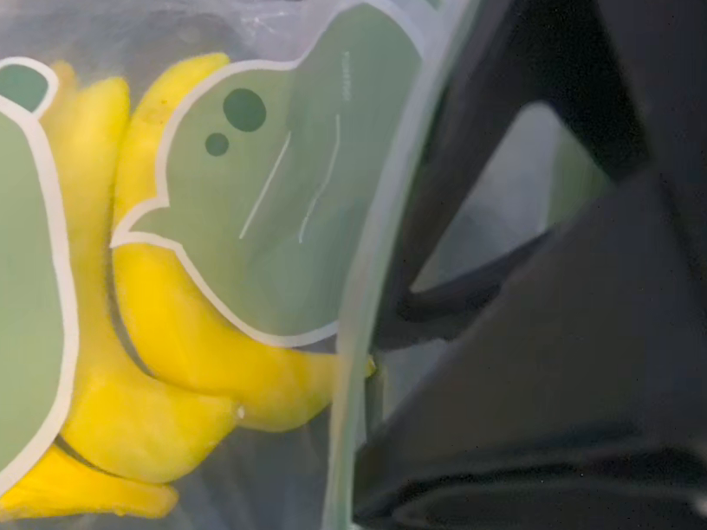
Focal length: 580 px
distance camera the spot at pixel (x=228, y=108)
about 0.178m
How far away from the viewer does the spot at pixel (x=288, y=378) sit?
about 0.164m
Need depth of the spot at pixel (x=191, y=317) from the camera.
about 0.157m
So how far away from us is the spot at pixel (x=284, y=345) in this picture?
about 0.163m
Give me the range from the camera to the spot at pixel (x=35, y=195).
about 0.165m
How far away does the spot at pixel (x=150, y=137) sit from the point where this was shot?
about 0.172m
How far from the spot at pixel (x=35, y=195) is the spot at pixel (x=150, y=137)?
about 0.034m
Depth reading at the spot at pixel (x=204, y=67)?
about 0.183m
